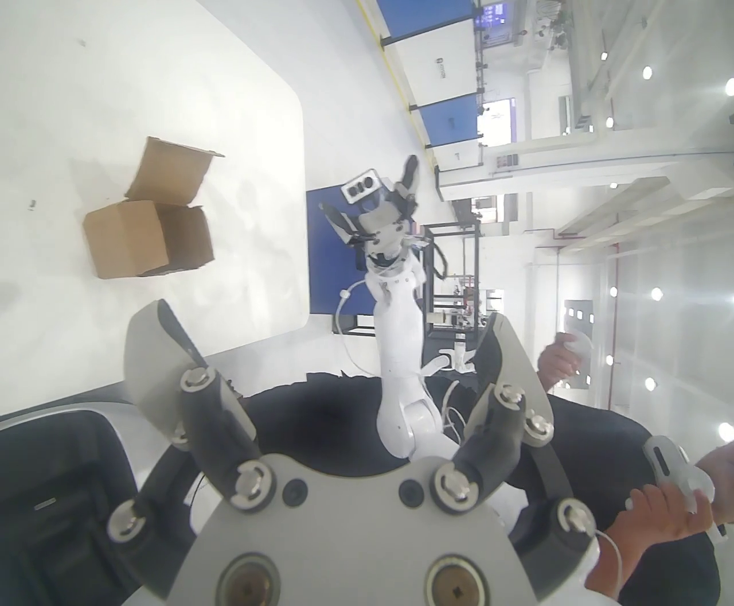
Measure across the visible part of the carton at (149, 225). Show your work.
True size ≈ 14.2 cm
Opposite edges: (145, 275), (156, 138)
Size in pixels = √((156 - 145)² + (275 - 138)²) = 137 px
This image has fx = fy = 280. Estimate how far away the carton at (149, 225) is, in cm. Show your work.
Distance = focal length × true size / size in pixels = 280 × 14.2 / 137 = 29.0 cm
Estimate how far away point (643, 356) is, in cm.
498.1
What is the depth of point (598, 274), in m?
6.089
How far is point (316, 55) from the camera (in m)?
2.032
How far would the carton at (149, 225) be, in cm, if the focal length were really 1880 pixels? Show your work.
Distance = focal length × true size / size in pixels = 1880 × 14.2 / 137 = 194.9 cm
